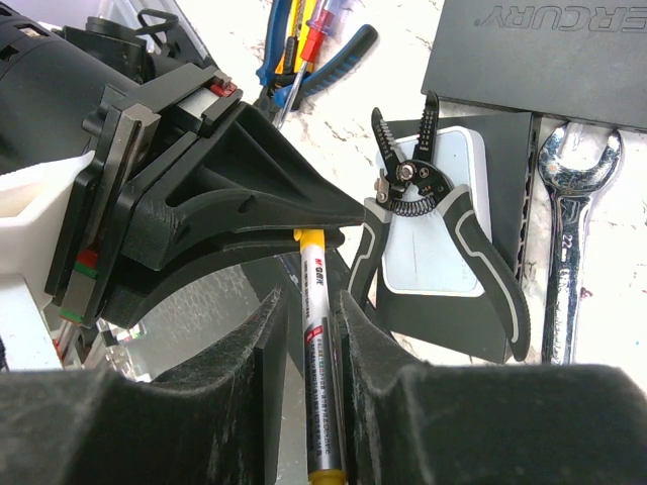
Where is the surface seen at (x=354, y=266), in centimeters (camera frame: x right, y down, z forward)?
(2.0, 1.5, 28.3)

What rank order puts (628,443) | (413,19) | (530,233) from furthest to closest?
1. (413,19)
2. (530,233)
3. (628,443)

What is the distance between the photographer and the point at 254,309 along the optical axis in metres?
0.451

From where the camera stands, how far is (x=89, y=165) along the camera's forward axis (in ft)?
0.338

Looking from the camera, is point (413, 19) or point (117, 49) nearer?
point (413, 19)

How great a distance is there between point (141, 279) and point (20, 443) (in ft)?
0.339

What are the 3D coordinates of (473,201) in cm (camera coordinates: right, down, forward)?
(8.6, -2.6, 23.2)

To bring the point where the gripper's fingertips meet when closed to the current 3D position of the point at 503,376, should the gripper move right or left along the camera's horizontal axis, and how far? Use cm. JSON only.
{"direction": "right", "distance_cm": 2.1}

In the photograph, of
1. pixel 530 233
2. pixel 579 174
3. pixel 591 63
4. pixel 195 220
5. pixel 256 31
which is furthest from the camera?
pixel 256 31

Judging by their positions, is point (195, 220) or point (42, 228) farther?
point (195, 220)

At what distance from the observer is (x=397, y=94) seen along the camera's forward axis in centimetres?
30.7

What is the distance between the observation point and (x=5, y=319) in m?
0.081

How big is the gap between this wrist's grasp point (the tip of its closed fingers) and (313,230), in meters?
0.041

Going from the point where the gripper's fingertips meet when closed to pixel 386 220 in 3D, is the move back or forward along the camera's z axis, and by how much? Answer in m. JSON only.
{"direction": "forward", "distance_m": 0.115}

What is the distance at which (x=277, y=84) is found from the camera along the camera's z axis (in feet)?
1.210

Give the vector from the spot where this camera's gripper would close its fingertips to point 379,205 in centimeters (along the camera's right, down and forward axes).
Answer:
(4.1, -4.6, 11.6)

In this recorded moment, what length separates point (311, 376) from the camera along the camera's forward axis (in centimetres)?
12.5

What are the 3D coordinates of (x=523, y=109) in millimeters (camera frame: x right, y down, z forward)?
(115, -79, 230)

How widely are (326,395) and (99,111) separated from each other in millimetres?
101

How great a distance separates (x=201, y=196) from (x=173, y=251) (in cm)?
1.8

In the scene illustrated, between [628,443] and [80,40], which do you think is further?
[80,40]

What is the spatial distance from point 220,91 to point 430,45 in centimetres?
18.9

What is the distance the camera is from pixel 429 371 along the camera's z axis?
0.118 ft

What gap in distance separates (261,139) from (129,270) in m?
0.087

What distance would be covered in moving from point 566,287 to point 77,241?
0.841 ft

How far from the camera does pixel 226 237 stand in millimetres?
158

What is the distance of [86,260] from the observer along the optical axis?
0.379 ft
